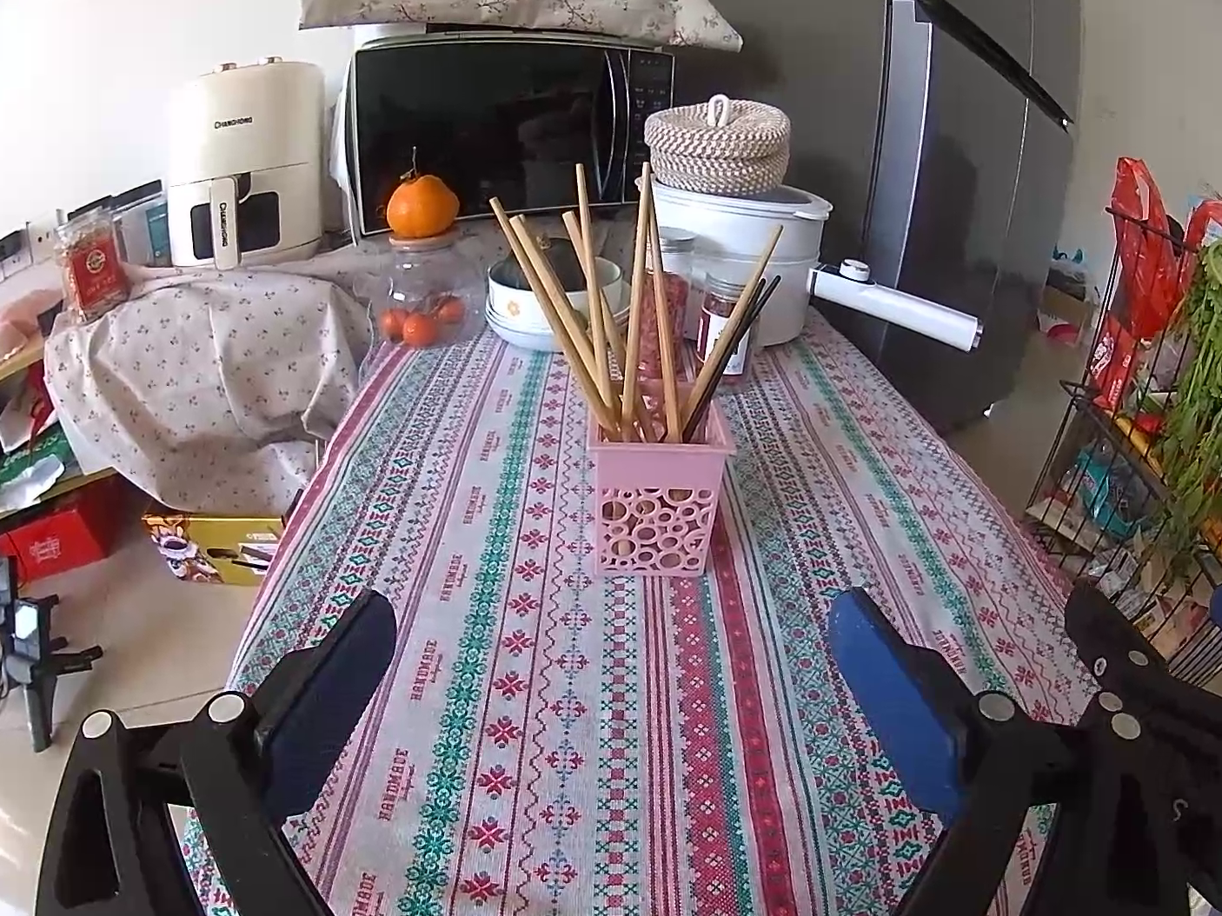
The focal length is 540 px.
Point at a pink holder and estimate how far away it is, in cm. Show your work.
Pixel: (658, 501)
Opposite edges: (594, 500), (719, 496)
Apparent size = √((719 − 594)² + (500 − 496)²) = 125 px
Actual size ≈ 7.0 cm
Distance from the camera = focal length × actual size ÷ apparent size = 540 × 7.0 ÷ 125 = 30.2 cm
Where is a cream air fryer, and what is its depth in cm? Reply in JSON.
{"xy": [243, 169], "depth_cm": 48.8}
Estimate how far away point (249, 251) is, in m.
0.547
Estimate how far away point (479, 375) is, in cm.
53.9
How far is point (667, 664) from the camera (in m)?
0.278
